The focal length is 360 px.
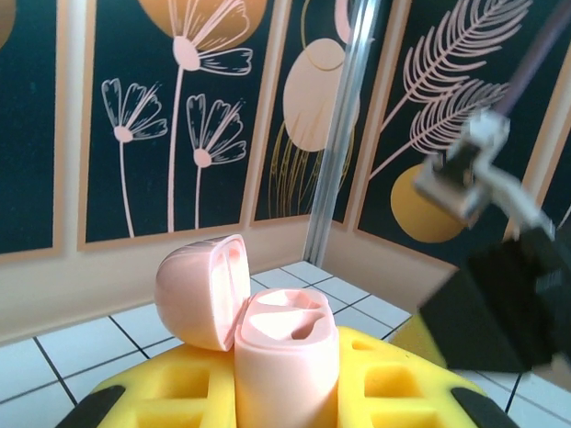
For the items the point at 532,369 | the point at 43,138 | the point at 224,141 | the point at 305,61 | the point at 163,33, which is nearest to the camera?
the point at 532,369

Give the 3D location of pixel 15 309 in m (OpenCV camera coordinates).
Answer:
(-0.368, 0.131, 0.486)

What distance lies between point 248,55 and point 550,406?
2.460 ft

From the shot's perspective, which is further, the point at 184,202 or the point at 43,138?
the point at 184,202

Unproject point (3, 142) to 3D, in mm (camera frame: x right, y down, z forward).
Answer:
(-335, -85, 425)

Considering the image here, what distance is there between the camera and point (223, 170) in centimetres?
69.1

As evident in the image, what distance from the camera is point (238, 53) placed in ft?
2.082

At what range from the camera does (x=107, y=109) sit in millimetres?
500

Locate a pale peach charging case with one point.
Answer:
[286, 359]

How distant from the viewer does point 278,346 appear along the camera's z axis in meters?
0.063

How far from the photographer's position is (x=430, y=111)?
77.7 centimetres

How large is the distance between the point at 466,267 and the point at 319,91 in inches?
28.05

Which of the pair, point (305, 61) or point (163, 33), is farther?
point (305, 61)

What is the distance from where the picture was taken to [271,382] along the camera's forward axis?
6.2 cm

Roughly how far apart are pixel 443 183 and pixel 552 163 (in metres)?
0.585

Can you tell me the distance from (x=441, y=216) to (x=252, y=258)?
425mm

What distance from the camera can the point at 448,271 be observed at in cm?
77.9

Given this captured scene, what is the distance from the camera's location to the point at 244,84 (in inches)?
26.20
